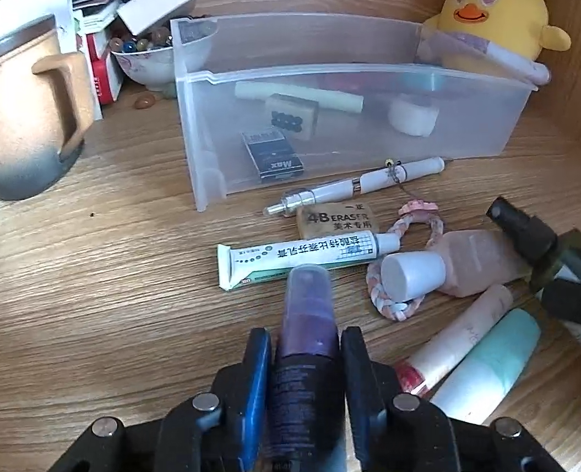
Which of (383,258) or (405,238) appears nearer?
(383,258)

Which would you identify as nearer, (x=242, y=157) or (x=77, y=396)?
(x=77, y=396)

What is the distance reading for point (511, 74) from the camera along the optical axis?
21.4 centimetres

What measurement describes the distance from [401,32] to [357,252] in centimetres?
27.7

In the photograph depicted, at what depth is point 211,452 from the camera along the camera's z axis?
6.3cm

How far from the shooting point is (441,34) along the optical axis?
27.5cm

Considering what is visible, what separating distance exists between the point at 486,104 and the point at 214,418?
0.243 m

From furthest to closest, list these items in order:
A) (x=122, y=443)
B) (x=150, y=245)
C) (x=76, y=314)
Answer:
1. (x=150, y=245)
2. (x=76, y=314)
3. (x=122, y=443)

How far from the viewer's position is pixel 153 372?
0.121 meters

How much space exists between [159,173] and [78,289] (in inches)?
3.74

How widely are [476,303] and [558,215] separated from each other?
0.150m

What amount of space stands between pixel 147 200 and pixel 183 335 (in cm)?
9.4

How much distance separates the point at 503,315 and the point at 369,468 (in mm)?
111

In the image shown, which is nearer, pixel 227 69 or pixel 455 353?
pixel 455 353

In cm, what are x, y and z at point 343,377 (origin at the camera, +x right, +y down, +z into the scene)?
(1.7, 4.5, 10.0)

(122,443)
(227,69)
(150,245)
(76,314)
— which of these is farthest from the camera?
(227,69)

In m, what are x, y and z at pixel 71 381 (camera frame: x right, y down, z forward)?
(-0.095, 0.061, 0.113)

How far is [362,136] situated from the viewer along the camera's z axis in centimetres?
19.1

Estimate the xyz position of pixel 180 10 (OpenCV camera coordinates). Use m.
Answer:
(-0.108, -0.220, 0.263)

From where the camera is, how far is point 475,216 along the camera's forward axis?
19.4 centimetres

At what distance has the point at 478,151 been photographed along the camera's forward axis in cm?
23.6

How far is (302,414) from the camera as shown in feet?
0.286

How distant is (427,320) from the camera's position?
14.2cm
